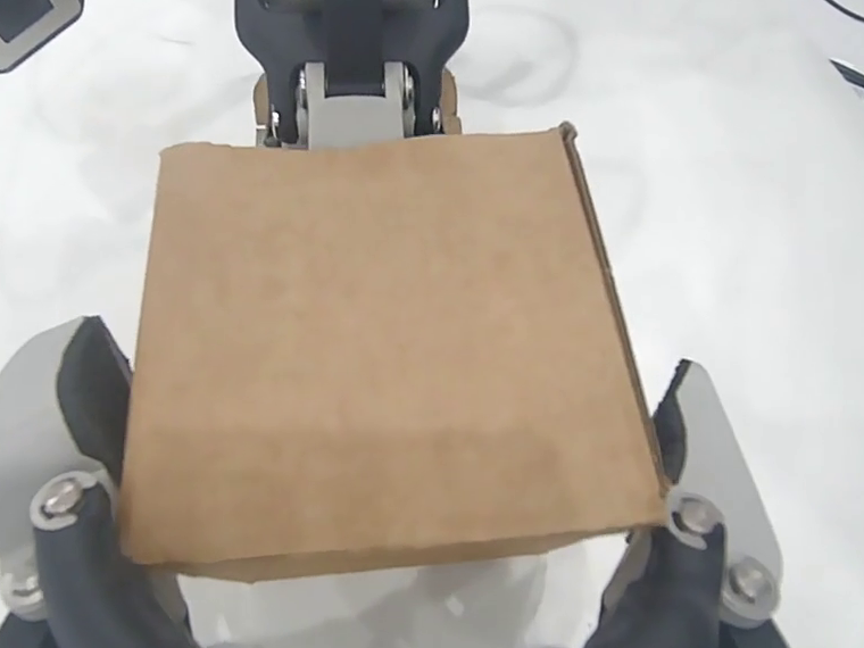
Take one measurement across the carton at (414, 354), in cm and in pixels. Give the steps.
Actual size ≈ 8.1 cm
Endpoints: (134, 366), (629, 346)
Size in pixels = √((629 - 134)² + (366 - 346)²) = 495 px
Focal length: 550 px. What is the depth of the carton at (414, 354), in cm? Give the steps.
Depth = focal length · actual size / size in pixels = 550 · 8.1 / 495 = 9.0 cm
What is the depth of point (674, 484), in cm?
8.7
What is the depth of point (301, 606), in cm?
14.3
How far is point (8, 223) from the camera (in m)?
0.204
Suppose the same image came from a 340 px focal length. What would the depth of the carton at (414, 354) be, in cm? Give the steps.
Depth = focal length · actual size / size in pixels = 340 · 8.1 / 495 = 5.6 cm
